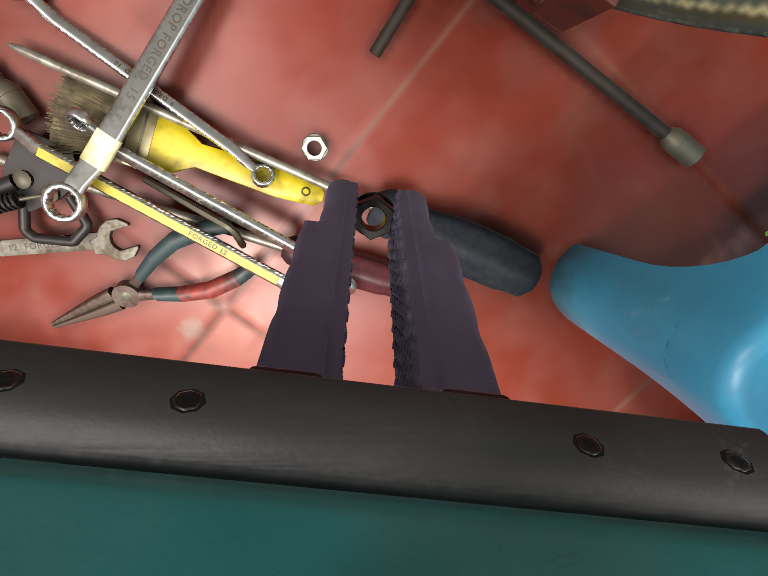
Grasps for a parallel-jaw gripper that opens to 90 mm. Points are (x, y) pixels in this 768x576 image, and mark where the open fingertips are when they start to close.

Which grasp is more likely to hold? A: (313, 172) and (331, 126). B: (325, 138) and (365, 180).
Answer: A

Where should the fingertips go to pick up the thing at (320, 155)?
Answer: [[295, 125], [335, 168]]

